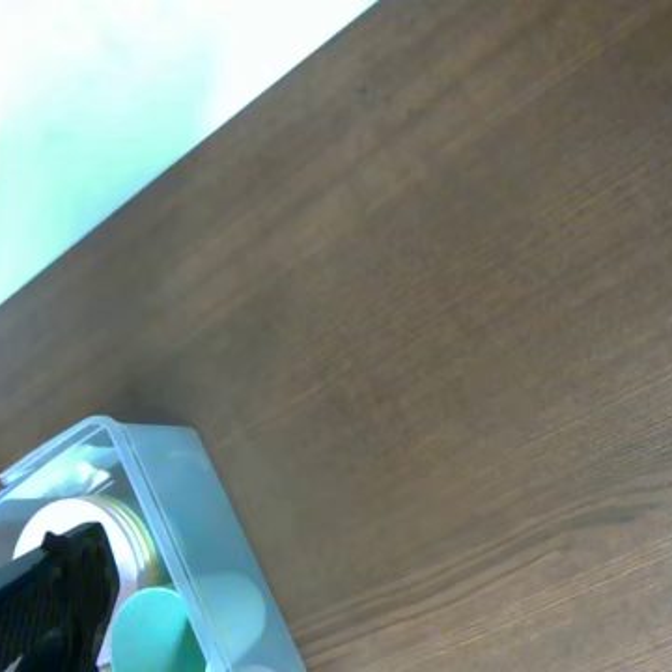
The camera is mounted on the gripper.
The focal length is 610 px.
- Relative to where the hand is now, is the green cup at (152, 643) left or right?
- Left
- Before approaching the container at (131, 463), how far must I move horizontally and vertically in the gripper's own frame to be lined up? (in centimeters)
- Left 18.2 cm, down 17.2 cm
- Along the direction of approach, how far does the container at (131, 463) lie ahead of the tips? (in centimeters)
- 25.3 cm
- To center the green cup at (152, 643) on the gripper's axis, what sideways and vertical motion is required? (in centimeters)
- Left 17.1 cm, down 28.4 cm
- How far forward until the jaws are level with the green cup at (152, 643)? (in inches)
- 8.1 in
